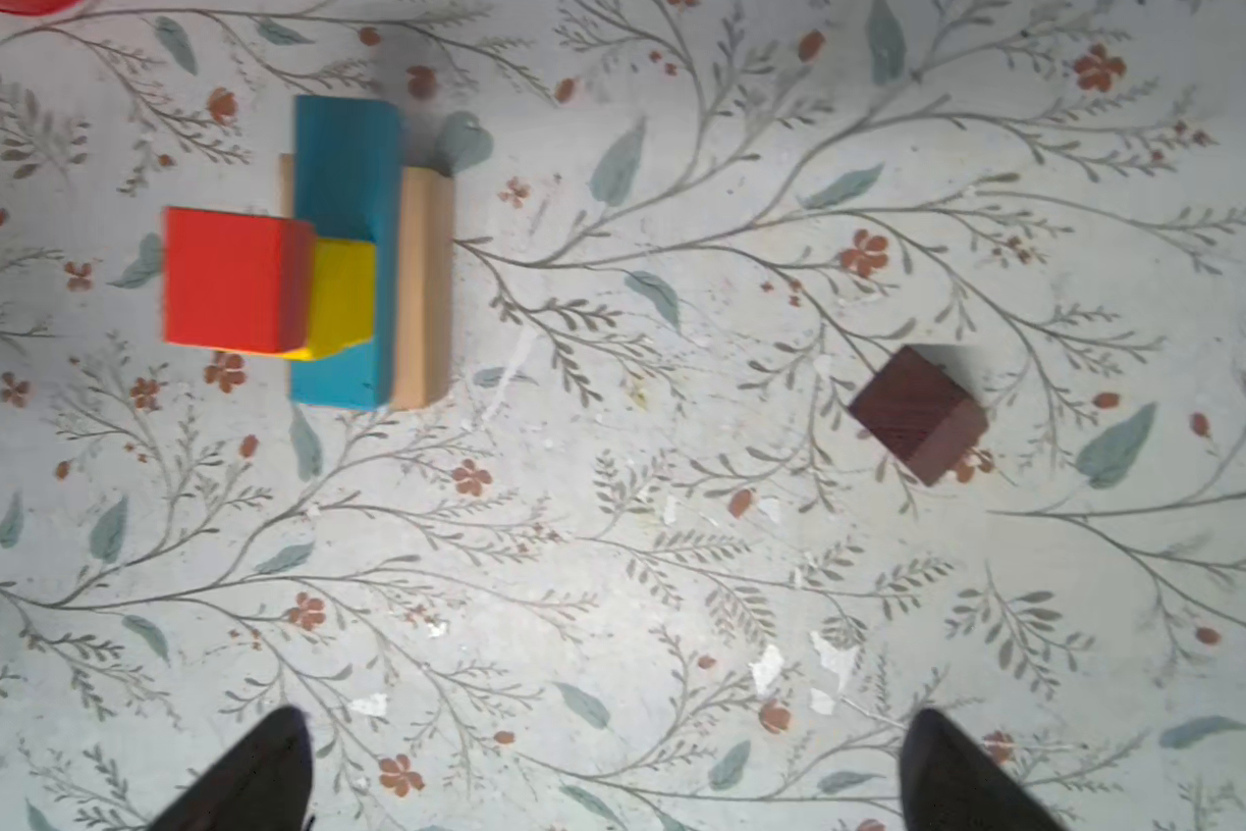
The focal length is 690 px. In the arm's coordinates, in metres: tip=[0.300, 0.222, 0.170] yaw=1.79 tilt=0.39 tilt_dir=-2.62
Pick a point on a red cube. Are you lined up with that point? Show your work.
Red cube: pixel (237, 260)
Where the gripper would land: (653, 458)
Gap right in the image ≈ -0.092 m
Gap up in the image ≈ 0.066 m
Image right, in the arm's axes = (cos(yaw), sin(yaw)) = (cos(1.79), sin(1.79)) = (-0.217, 0.976)
Image up, in the arm's axes = (-sin(yaw), cos(yaw)) = (-0.976, -0.217)
Move = gap right · image right + gap up · image up = -0.092 · (-0.217, 0.976) + 0.066 · (-0.976, -0.217) = (-0.044, -0.104) m
Target = tip + move = (0.300, 0.222) + (-0.044, -0.104) = (0.256, 0.118) m
Distance to move = √((-0.044)² + (-0.104)²) = 0.113 m
Lined up (within 0.02 m)? 0.113 ≥ 0.02, so no
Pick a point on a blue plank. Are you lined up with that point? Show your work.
Blue plank: pixel (346, 133)
Where the gripper would land: (653, 458)
Gap right in the image ≈ -0.091 m
Gap up in the image ≈ 0.104 m
Image right, in the arm's axes = (cos(yaw), sin(yaw)) = (cos(1.79), sin(1.79)) = (-0.217, 0.976)
Image up, in the arm's axes = (-sin(yaw), cos(yaw)) = (-0.976, -0.217)
Move = gap right · image right + gap up · image up = -0.091 · (-0.217, 0.976) + 0.104 · (-0.976, -0.217) = (-0.082, -0.111) m
Target = tip + move = (0.300, 0.222) + (-0.082, -0.111) = (0.218, 0.111) m
Distance to move = √((-0.082)² + (-0.111)²) = 0.138 m
Lined up (within 0.02 m)? 0.138 ≥ 0.02, so no
